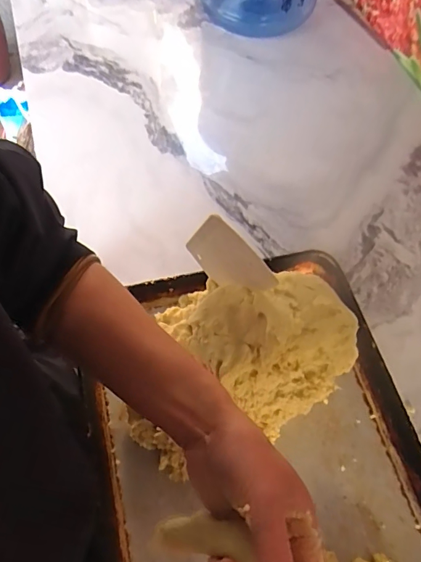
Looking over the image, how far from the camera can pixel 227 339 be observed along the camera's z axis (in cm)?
44.1

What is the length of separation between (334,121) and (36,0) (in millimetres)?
790

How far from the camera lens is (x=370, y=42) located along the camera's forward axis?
107.5 cm

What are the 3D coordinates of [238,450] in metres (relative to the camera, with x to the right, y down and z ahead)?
(0.019, 0.115, 0.274)

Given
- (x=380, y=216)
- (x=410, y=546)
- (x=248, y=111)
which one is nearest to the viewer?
(x=410, y=546)

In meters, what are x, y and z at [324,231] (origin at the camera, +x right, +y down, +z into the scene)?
(0.199, -0.080, 0.766)

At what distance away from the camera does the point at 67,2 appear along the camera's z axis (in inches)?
42.30

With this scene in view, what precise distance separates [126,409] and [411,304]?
47.2cm

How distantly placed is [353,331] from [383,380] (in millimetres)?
174

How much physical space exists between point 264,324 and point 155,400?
151mm

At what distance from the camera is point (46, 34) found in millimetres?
1021

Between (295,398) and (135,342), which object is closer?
(135,342)

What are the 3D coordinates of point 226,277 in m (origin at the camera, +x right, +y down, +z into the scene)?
(0.018, 0.000, 0.483)

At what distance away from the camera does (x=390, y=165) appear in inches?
33.56

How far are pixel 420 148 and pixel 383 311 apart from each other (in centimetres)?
38.6

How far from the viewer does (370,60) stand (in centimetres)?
103.8

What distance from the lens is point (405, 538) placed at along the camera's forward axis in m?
0.52

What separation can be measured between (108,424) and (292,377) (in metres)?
0.27

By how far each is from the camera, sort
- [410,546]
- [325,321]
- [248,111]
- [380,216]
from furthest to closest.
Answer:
[248,111], [380,216], [410,546], [325,321]

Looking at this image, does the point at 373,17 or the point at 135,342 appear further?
the point at 373,17

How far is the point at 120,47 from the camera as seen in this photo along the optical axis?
1.02 meters

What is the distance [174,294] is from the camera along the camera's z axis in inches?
26.07

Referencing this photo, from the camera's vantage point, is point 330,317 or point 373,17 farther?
point 373,17
